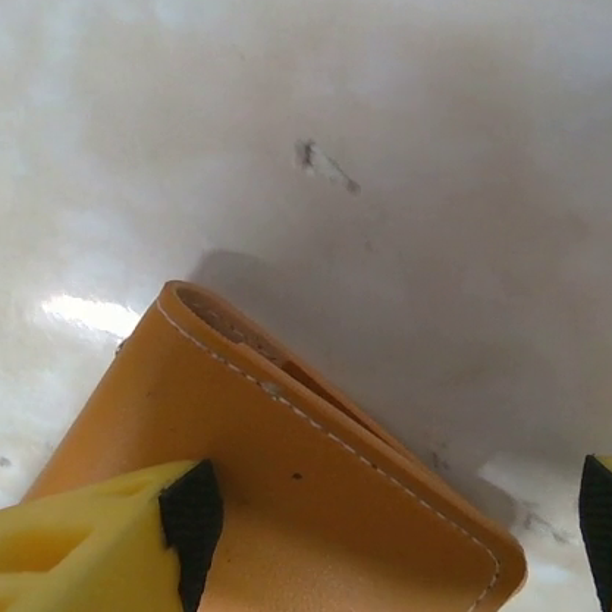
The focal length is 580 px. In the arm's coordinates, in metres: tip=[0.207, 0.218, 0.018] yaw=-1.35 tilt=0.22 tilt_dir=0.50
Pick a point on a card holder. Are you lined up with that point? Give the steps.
Card holder: pixel (291, 493)
Where the gripper would land: (397, 484)
Offset right in the picture ≈ -0.016 m
Offset up in the picture ≈ 0.003 m
Picture right, in the arm's axes = (cos(yaw), sin(yaw)) = (cos(-1.35), sin(-1.35)) = (0.219, -0.976)
Picture up, in the arm's axes = (-sin(yaw), cos(yaw)) = (0.976, 0.219)
Move = offset right × picture right + offset up × picture up = -0.016 × (0.219, -0.976) + 0.003 × (0.976, 0.219) = (-0.001, 0.016) m
Goal = tip + move = (0.207, 0.218) + (-0.001, 0.016) = (0.206, 0.234) m
Length of the move = √((-0.001)² + 0.016²) = 0.016 m
Lined up (within 0.02 m)? 0.016 < 0.02, so yes
